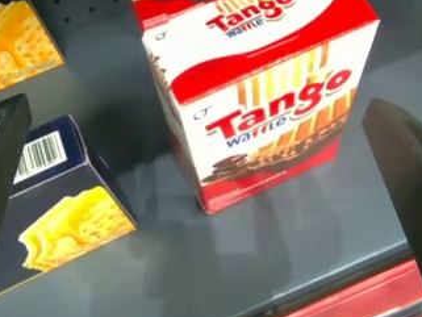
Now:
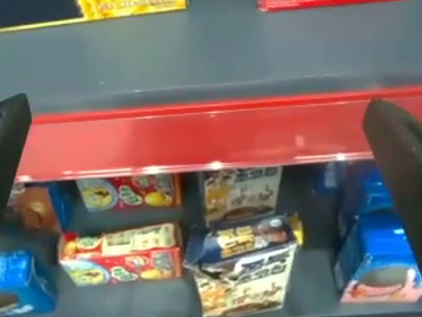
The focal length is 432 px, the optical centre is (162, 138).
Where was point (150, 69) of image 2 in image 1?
out of view
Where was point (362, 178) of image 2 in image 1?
hidden
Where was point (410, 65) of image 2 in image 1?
[353, 255]
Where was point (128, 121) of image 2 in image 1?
out of view
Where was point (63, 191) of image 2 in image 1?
hidden
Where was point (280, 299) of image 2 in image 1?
out of view
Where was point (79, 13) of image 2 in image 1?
[39, 273]
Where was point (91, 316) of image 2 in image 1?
out of view
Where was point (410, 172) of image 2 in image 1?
on the gripper
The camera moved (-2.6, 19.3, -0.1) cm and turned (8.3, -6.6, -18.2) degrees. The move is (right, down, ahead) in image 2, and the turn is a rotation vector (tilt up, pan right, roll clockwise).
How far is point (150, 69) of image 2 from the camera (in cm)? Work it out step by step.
Same point in image 1: out of view, so can't triangulate
Estimated depth ≈ 26.1 cm
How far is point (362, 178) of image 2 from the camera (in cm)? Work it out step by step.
Same point in image 1: hidden, so can't triangulate
Estimated depth ≈ 50.6 cm
